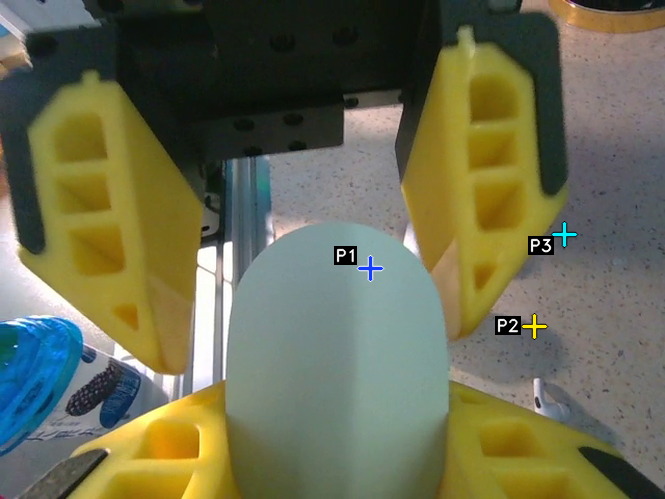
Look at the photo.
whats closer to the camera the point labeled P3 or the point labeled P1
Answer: point labeled P1
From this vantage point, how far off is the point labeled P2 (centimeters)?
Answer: 30.8
